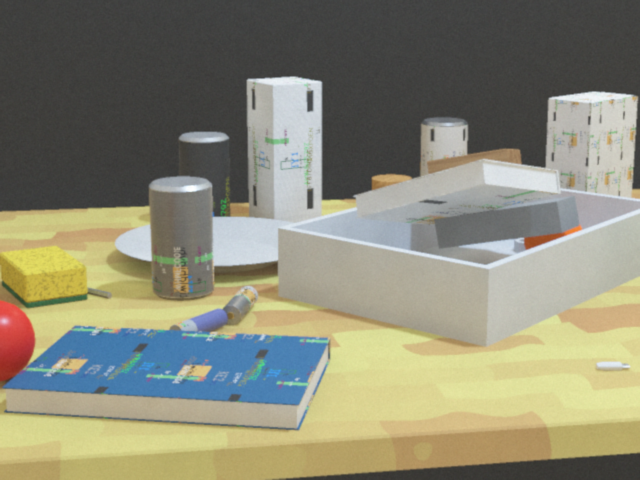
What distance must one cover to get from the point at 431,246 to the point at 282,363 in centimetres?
50.3

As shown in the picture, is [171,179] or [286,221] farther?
[286,221]

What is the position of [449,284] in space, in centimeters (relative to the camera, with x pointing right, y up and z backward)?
(12.2, -4.2, -110.7)

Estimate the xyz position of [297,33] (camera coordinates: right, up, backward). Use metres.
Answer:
(-0.034, 0.314, -1.788)

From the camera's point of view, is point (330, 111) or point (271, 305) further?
point (330, 111)

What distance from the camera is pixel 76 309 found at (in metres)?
1.21

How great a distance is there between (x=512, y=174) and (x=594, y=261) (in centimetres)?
14.3

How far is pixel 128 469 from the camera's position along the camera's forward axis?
2.836ft

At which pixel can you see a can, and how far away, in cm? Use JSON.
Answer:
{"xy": [181, 238], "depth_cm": 121.9}

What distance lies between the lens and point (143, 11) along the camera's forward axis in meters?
1.74

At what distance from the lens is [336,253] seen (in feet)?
3.91

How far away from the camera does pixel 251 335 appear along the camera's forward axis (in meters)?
1.06

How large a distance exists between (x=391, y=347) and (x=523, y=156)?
875 millimetres

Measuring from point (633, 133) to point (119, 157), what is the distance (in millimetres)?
761

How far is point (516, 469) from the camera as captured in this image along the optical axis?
79.67 inches

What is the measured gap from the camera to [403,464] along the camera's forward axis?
35.43 inches

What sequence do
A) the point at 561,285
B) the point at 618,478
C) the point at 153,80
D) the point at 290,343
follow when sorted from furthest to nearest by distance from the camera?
1. the point at 618,478
2. the point at 153,80
3. the point at 561,285
4. the point at 290,343

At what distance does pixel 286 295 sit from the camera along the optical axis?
124.8 centimetres

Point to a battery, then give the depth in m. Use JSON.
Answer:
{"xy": [203, 322], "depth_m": 1.120}
